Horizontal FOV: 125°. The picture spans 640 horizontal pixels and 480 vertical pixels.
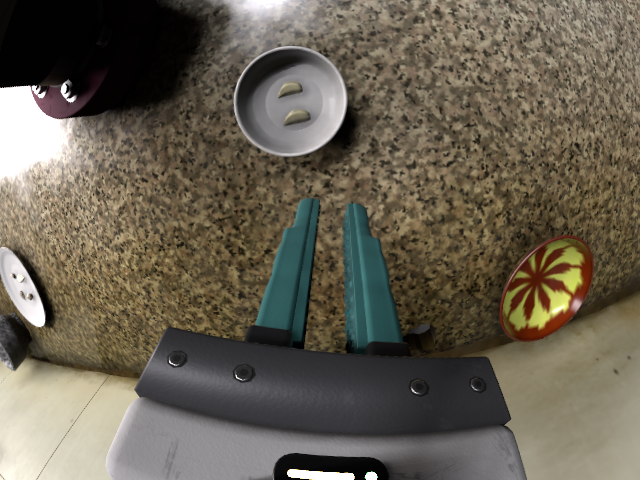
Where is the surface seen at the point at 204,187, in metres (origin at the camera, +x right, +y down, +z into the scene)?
(-0.108, -0.049, 0.257)

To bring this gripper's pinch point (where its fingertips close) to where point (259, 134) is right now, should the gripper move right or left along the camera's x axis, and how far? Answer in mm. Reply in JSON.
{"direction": "left", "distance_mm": 54}

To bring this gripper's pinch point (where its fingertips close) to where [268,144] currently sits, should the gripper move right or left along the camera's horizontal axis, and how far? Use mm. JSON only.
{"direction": "left", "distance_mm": 47}

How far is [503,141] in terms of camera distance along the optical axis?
21.7 centimetres

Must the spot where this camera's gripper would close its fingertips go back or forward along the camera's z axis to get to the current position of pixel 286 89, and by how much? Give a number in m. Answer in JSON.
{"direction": "forward", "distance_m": 0.039}

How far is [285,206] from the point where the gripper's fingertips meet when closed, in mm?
99

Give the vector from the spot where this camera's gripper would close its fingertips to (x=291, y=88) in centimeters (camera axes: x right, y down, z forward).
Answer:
(-2.9, -10.2, 3.8)

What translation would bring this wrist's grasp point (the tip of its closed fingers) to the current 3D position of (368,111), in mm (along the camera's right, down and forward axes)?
(33, -89, 54)

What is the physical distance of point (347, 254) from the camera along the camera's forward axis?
12.6 cm

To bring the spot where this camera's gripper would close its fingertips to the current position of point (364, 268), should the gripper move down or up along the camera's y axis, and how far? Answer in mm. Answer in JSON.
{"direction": "down", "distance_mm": 25}

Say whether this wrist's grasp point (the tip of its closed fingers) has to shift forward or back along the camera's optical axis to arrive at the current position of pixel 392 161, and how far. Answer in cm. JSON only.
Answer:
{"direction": "forward", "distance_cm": 6.8}

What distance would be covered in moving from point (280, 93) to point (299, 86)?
0.053ft

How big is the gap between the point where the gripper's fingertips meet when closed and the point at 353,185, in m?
0.087

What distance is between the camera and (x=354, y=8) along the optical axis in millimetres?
187

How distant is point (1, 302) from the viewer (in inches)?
15.85

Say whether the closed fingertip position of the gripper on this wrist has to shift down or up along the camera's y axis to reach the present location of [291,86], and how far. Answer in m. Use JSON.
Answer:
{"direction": "up", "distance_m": 0.103}

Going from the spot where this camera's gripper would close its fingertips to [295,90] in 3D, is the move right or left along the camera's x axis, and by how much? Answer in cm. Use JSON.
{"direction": "left", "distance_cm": 2.6}

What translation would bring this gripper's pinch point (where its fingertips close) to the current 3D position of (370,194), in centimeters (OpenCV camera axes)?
(3.6, -2.4, 8.0)
